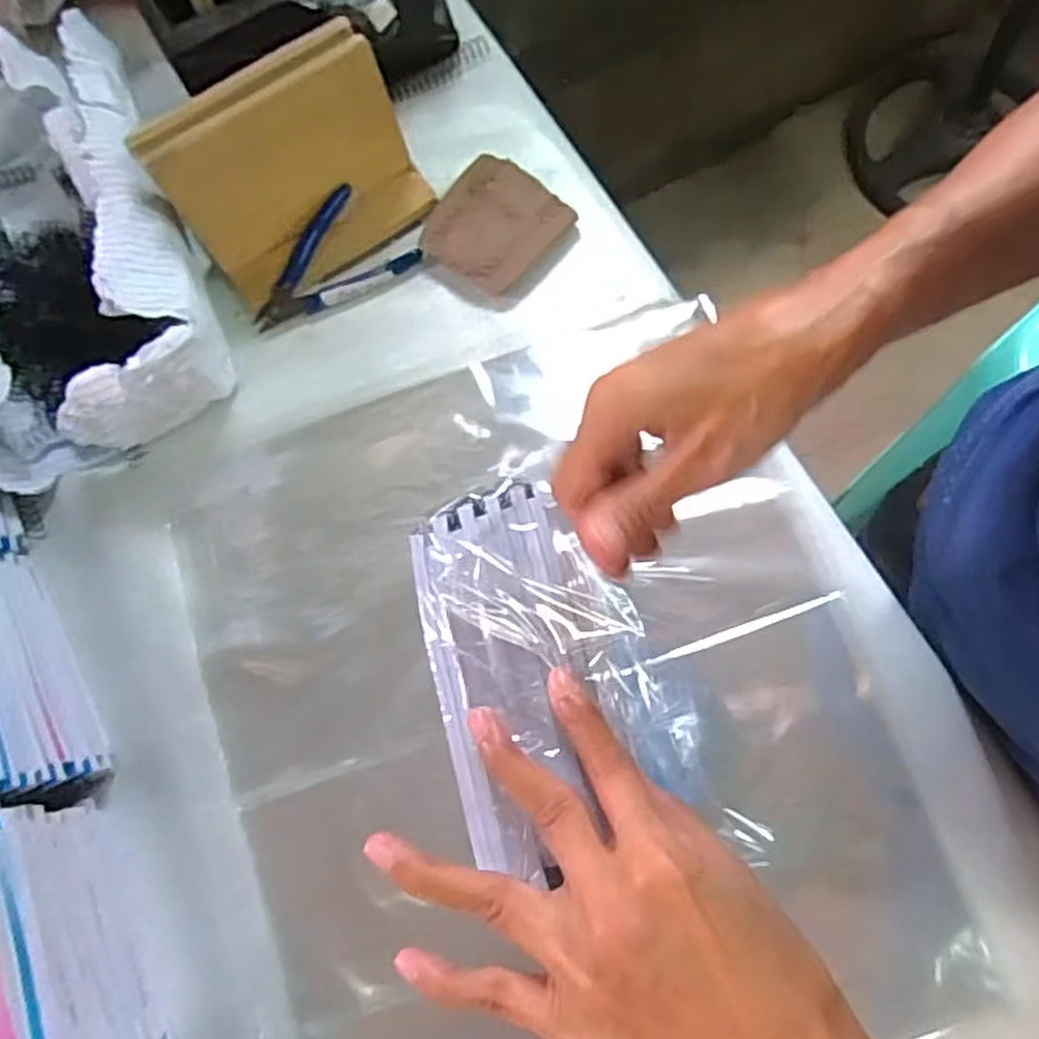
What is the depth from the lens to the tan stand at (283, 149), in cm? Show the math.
Edge pixels: (181, 223), (394, 102)
True span parallel to the image plane ≈ 16.7 cm
Apparent span = √((394 − 181)² + (223 − 102)²) = 245 px
Focal length ≈ 790 px
Depth = focal length × true span / apparent span = 790 × 16.7 / 245 = 53.8 cm
